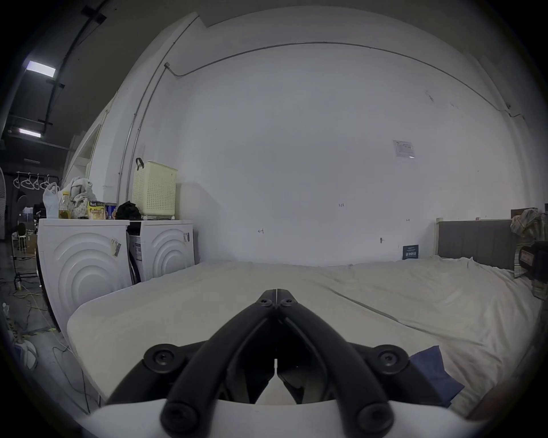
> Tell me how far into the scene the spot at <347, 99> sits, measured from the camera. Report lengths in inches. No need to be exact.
46 inches
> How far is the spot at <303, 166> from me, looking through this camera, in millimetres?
1251 millimetres
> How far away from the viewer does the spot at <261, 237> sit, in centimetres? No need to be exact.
131 centimetres
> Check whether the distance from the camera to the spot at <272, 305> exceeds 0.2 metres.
No
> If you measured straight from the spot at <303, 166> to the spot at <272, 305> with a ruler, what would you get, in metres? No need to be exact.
1.28 metres
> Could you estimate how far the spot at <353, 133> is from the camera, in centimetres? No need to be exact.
117 centimetres
